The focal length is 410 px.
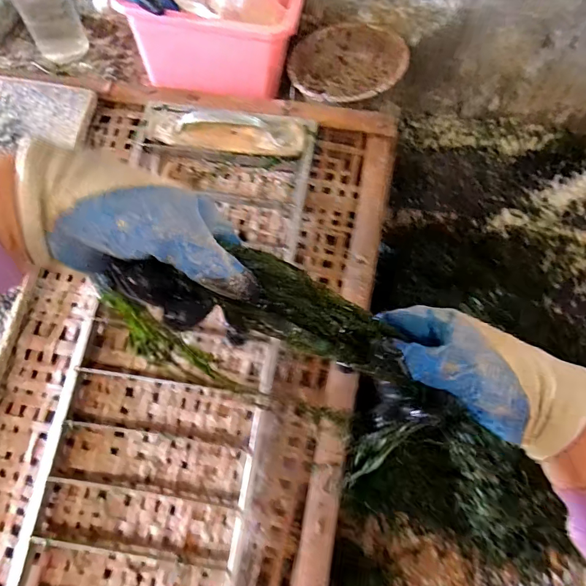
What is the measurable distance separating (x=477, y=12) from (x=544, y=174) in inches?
13.28

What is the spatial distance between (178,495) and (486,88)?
2.987 ft

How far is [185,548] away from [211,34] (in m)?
0.707

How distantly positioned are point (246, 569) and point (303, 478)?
4.63 inches

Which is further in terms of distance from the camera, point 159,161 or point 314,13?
point 314,13

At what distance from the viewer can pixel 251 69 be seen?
0.667 metres

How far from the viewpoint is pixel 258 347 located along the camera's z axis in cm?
53.0

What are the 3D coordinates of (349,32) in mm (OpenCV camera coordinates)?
(105, -488, 772)

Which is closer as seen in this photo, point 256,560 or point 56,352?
point 256,560

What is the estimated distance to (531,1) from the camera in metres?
0.683

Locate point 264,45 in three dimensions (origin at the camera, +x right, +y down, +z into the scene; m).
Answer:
(-0.043, -0.373, 0.621)

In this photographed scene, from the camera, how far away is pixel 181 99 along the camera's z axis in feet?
2.057

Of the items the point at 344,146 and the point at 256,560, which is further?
the point at 344,146

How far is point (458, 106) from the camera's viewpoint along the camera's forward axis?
0.877 metres

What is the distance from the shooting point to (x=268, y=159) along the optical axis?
1.873 feet

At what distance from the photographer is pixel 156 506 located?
0.490 metres

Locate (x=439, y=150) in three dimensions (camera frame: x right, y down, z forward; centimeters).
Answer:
(31.6, -30.7, 88.7)

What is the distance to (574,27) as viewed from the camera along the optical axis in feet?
2.347

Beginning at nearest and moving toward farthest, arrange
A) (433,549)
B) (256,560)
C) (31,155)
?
1. (31,155)
2. (256,560)
3. (433,549)

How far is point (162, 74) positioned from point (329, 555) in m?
0.768

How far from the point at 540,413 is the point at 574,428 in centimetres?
2.0

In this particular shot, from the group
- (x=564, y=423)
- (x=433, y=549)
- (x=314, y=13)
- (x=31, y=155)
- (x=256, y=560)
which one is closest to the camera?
(x=31, y=155)

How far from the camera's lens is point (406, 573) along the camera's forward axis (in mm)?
523
